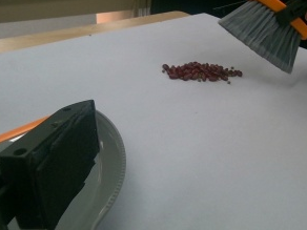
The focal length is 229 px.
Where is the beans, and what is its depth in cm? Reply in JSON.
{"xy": [199, 71], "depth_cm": 38.0}
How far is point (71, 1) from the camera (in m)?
1.470
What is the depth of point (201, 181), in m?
0.209
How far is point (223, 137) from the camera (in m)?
0.261
